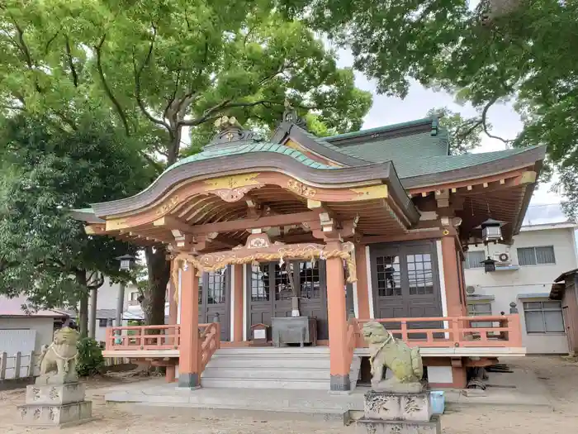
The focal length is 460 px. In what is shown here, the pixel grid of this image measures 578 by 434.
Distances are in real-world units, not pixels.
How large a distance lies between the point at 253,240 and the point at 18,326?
13.5 m

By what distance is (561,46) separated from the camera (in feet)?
28.3

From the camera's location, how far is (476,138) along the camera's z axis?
22.3 m

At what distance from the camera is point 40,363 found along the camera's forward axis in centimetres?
736

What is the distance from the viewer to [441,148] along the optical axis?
12109 millimetres

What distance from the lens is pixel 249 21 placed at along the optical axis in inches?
610

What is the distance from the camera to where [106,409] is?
27.3 ft

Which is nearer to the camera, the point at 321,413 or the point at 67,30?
the point at 321,413

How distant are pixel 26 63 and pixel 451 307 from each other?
1285cm

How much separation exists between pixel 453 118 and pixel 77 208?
1703 cm

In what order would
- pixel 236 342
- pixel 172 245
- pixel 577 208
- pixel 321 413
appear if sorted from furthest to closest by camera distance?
pixel 577 208 > pixel 236 342 > pixel 172 245 > pixel 321 413

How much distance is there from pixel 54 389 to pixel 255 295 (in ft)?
17.5

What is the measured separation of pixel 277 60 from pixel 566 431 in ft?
44.7

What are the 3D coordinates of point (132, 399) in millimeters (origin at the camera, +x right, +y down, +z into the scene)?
(-2940, 3428, 8594)

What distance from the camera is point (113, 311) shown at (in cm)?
3253

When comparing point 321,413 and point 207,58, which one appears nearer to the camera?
point 321,413

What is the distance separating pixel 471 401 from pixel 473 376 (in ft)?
7.77

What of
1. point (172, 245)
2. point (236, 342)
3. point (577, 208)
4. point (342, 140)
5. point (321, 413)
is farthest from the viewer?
point (577, 208)

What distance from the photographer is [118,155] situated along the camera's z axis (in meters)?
12.5

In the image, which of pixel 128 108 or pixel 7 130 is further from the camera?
pixel 128 108

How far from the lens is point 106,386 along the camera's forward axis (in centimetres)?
1173

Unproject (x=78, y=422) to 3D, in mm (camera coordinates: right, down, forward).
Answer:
(-3261, 3190, 7098)

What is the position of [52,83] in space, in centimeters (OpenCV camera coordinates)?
(-626, -352, 1211)
